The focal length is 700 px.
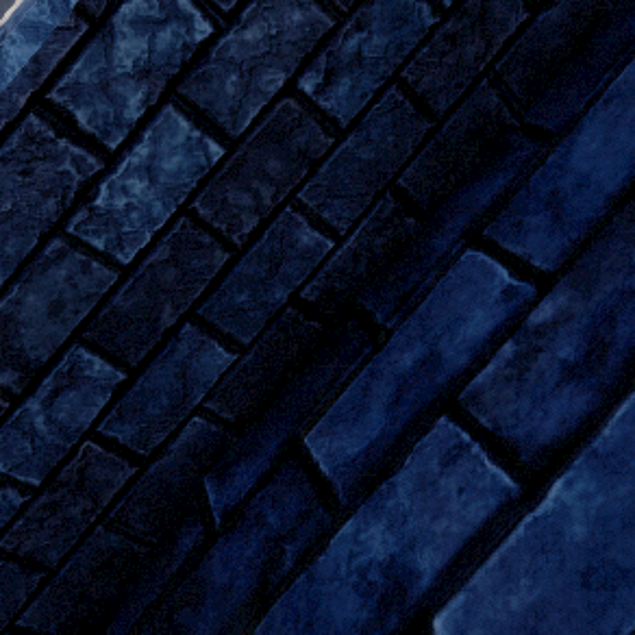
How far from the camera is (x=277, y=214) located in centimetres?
164

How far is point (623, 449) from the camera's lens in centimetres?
116

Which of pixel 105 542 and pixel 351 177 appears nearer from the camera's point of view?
pixel 351 177

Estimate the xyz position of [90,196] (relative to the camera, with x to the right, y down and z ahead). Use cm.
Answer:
(-48, -26, 146)

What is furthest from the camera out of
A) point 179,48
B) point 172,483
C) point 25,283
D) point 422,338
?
point 172,483

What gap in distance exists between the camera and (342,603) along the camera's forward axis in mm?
1397

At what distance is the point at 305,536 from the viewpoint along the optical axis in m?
1.58

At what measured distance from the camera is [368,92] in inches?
62.7

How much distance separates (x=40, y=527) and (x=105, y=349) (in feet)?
1.66

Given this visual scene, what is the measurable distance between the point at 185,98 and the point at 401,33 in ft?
1.72

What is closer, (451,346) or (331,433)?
(451,346)

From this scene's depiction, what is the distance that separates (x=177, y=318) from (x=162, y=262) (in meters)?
0.15

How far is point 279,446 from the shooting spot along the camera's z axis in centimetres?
179

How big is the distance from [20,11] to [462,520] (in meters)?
1.42

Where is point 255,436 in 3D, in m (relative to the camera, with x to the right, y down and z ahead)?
(-0.16, 0.30, 1.85)

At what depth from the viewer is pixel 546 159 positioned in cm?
162

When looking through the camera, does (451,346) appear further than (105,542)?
No

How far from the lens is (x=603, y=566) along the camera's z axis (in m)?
1.09

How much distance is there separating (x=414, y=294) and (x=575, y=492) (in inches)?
25.4

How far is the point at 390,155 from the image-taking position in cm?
169

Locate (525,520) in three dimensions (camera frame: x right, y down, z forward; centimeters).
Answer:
(35, 34, 122)

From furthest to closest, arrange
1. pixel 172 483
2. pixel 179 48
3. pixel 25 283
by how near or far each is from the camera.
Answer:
1. pixel 172 483
2. pixel 25 283
3. pixel 179 48

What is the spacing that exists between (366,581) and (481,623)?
0.88 feet
